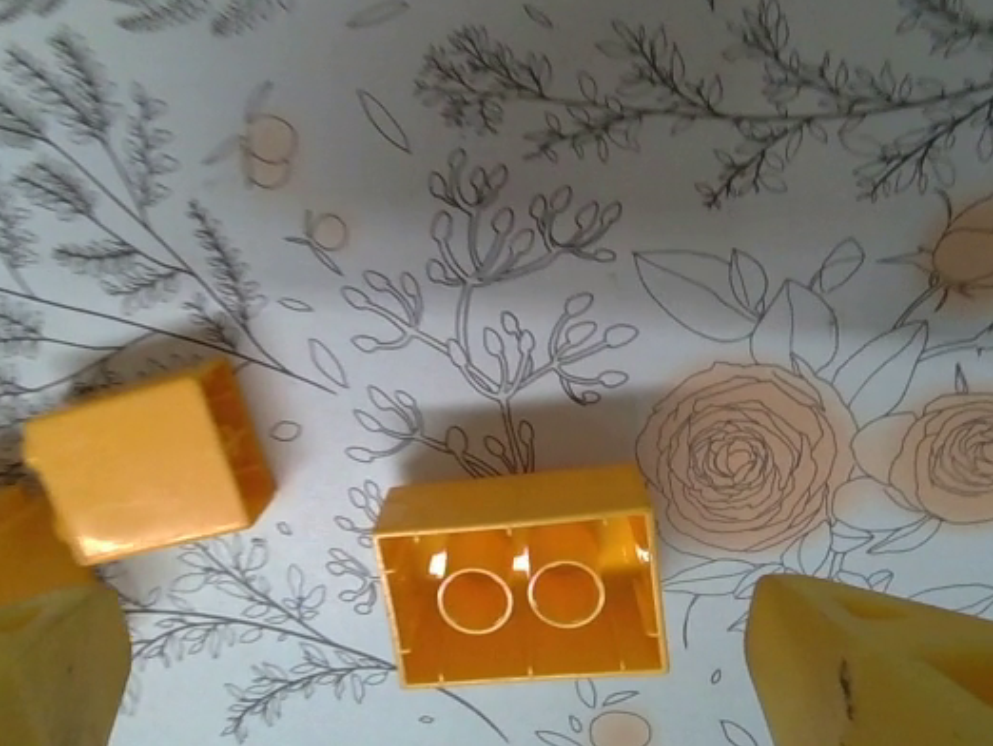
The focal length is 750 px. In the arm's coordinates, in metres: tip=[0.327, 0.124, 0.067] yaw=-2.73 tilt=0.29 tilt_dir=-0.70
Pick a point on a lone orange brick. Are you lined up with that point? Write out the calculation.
Lone orange brick: at (518, 575)
Spot straight below the gripper: (463, 491)
Gap right in the picture ≈ 0.010 m
Gap up in the picture ≈ -0.017 m
Picture right, in the arm's axes = (cos(yaw), sin(yaw)) = (cos(-2.73), sin(-2.73)) = (-0.916, -0.400)
Picture up, in the arm's axes = (-sin(yaw), cos(yaw)) = (0.400, -0.916)
Move = gap right × picture right + gap up × picture up = 0.010 × (-0.916, -0.400) + (-0.017) × (0.400, -0.916) = (-0.016, 0.012) m
Target = tip + move = (0.327, 0.124) + (-0.016, 0.012) = (0.311, 0.136) m
Distance to move = √((-0.016)² + 0.012²) = 0.02000 m
Lined up (within 0.02 m)? 0.02000 ≥ 0.02, so no
